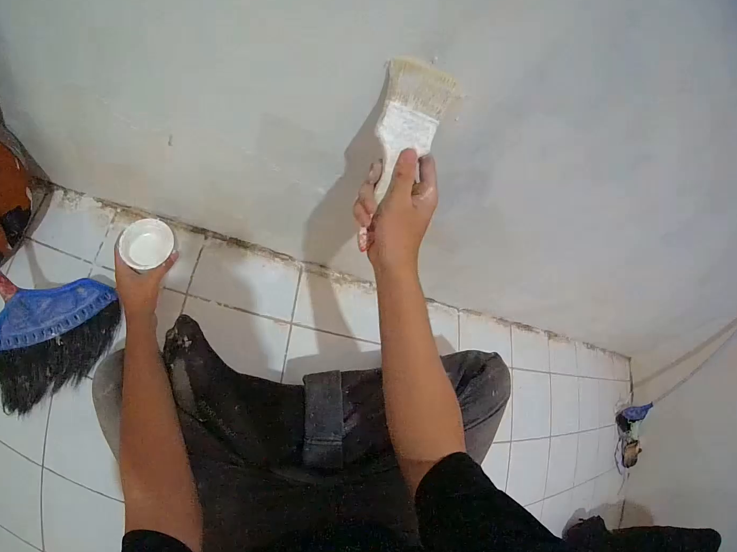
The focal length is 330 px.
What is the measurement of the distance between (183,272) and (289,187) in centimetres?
26.3

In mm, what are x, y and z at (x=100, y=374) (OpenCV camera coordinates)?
(-337, 132, 300)

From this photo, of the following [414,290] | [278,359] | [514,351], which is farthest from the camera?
[514,351]

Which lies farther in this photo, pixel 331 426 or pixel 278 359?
pixel 278 359

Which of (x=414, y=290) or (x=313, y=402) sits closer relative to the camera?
(x=414, y=290)

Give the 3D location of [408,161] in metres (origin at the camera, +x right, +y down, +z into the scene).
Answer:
(0.043, -0.118, 0.324)

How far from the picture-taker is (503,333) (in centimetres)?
84.2

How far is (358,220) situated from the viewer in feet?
1.151

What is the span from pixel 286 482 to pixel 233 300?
13.08 inches

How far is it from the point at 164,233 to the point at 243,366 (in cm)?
25.8

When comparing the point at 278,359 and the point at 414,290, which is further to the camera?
the point at 278,359

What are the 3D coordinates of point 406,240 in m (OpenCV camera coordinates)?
(0.040, -0.037, 0.340)

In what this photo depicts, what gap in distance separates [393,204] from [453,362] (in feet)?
1.053

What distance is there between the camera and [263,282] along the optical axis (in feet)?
1.958

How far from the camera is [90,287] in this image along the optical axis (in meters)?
0.372

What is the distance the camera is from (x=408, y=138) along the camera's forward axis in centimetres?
32.0

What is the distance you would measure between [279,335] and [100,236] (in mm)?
407

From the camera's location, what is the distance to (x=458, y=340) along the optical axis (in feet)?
2.488

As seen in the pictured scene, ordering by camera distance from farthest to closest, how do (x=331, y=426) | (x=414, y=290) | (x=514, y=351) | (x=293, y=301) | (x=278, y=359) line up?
(x=514, y=351), (x=293, y=301), (x=278, y=359), (x=331, y=426), (x=414, y=290)

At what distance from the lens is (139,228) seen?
0.419m

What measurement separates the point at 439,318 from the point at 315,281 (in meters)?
0.304

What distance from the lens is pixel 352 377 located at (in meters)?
0.489

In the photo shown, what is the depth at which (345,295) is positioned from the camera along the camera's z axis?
0.671 m
